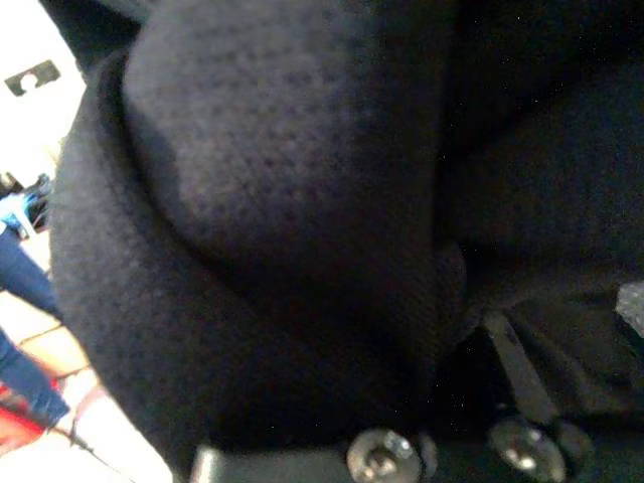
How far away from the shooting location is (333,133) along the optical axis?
64 mm

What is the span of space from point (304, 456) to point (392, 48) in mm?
63

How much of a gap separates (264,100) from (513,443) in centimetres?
6.7

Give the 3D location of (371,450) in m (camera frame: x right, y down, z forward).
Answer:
(0.007, 0.032, 0.060)

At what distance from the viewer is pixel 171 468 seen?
0.066 m

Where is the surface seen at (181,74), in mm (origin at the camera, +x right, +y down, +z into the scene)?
(-23, -27, 68)

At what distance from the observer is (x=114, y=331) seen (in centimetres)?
6.2

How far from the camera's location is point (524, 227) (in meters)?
0.058

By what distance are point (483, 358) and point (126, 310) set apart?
2.32 inches

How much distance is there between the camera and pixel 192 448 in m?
0.065

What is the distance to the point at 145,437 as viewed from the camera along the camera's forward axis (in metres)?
0.066

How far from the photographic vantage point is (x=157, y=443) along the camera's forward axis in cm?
6.6

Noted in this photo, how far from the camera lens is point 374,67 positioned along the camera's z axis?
0.062 metres

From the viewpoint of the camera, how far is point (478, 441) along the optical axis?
64 millimetres

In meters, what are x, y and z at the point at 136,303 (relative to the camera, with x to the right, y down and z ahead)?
(-0.027, 0.010, 0.060)

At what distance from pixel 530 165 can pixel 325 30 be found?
3.6 cm

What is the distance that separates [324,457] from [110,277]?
42 mm
